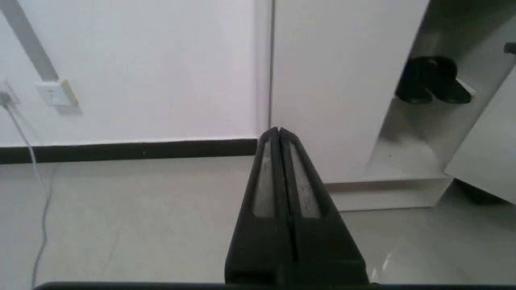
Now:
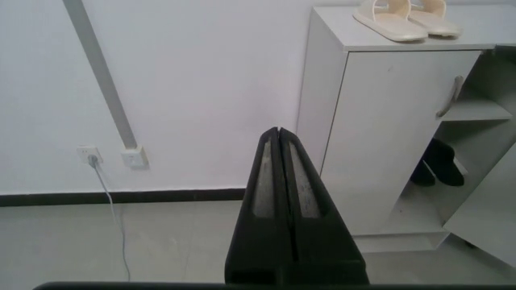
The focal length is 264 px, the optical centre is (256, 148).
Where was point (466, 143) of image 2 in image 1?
[471, 53]
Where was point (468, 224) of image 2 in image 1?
[479, 163]
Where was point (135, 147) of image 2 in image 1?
[55, 78]
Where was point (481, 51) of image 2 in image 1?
out of view
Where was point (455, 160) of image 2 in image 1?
[458, 79]
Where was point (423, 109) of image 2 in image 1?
out of view
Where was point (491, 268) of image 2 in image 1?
[511, 233]
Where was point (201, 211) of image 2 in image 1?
[148, 170]
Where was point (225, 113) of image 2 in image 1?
[161, 28]
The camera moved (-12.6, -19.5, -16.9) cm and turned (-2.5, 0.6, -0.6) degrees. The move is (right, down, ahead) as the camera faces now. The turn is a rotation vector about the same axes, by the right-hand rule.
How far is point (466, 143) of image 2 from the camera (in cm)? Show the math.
Match in image 1: (471, 53)
Lens distortion: small
With the camera's turn undone = (471, 53) rotated by (2.5, -0.6, 0.6) degrees = (471, 43)
Shift in y = 43 - 143 = -100 px
Pixels from centre = 43 - 148 = -105 px
Depth = (focal length * move down - pixels from centre * move ahead) / shift = (264 * (-19.5) - (-105) * (-16.9)) / (-100) = (-5148 - 1774.5) / (-100) = -6922.5 / (-100) = 69.2 cm
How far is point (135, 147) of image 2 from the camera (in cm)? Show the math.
Match in image 1: (55, 78)
Lens distortion: small
With the camera's turn undone = (55, 78) rotated by (2.5, -0.6, 0.6) degrees = (49, 63)
Shift in x = 49 - 135 = -86 px
Pixels from centre = 49 - 256 = -207 px
Depth = (focal length * move right - pixels from centre * move ahead) / shift = (264 * (-12.6) - (-207) * (-16.9)) / (-86) = (-3326.4 - 3498.3) / (-86) = -6824.7 / (-86) = 79.4 cm
